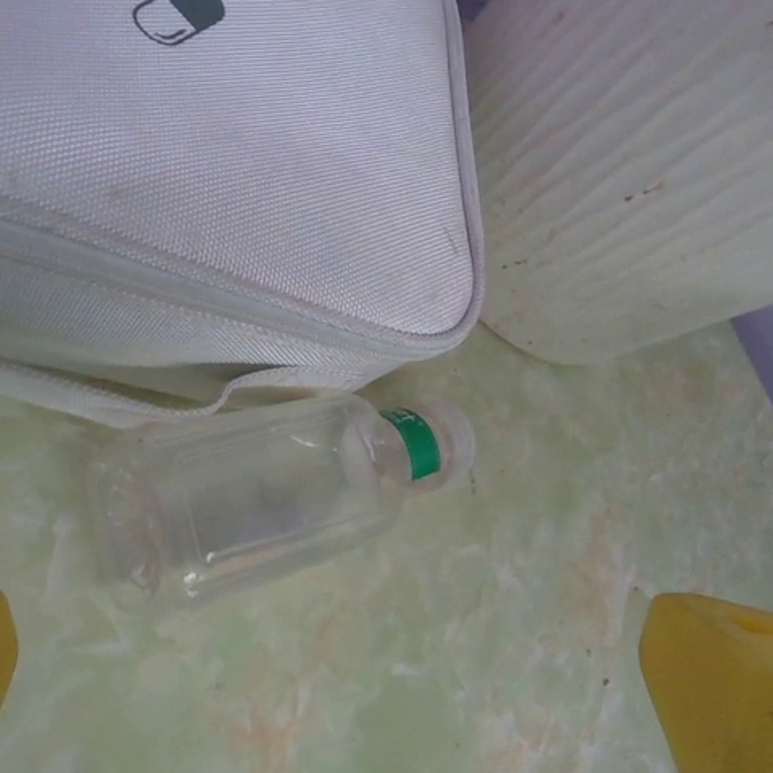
To reach the white-capped bottle, does the ribbed cream bin located at (653,132) need to go left or right, judging by the image?
left
Which way across the photo must the white case located at (181,197) be dragged so that it reaches the ribbed cream bin located at (653,132)? Answer right or left.
right
Toward the white-capped bottle in the image: is the white case located at (181,197) moved up or down?
down
The ribbed cream bin located at (653,132) stays where it is. Does the white-capped bottle need to move up or down in the image to get there?
up
If the gripper moves 10 centimetres forward, will its fingertips undershoot the ribbed cream bin located at (653,132)?
yes
